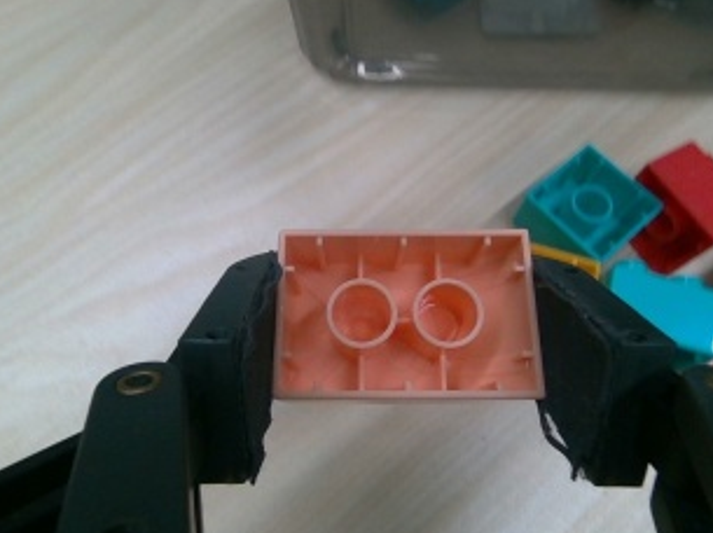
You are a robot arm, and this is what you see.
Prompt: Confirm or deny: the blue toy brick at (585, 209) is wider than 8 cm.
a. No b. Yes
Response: a

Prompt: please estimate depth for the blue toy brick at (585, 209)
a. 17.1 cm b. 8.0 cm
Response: a

